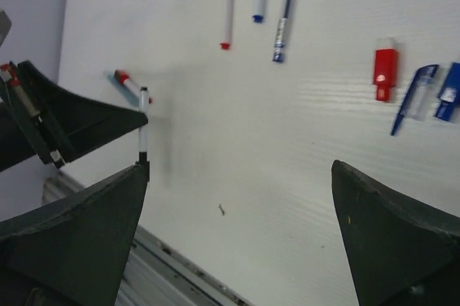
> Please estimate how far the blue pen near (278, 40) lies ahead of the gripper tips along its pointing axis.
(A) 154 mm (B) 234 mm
A
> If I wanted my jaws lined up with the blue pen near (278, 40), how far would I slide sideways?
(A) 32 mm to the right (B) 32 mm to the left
A
